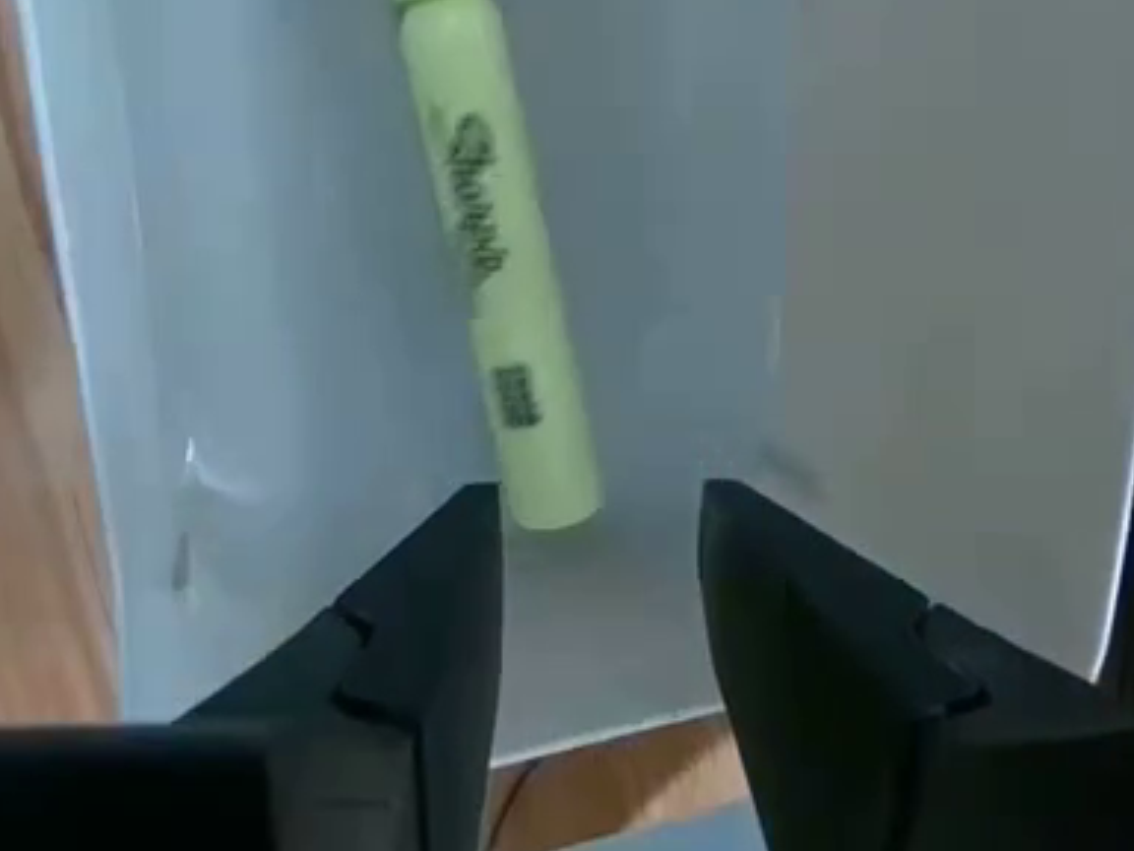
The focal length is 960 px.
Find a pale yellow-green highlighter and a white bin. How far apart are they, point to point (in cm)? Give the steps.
Pale yellow-green highlighter: pixel (482, 196), depth: about 15.6 cm
White bin: pixel (976, 208), depth: about 15.2 cm
Gap in the image plane: about 7.8 cm
Depth gap = 15.6 - 15.2 = 0.4 cm
Total distance = sqrt(gap in the image plane^2 + depth gap^2) = sqrt(7.8^2 + 0.4^2) = 7.8 cm
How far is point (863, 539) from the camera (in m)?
0.184
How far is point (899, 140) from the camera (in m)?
0.164
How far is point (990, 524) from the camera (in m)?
0.156
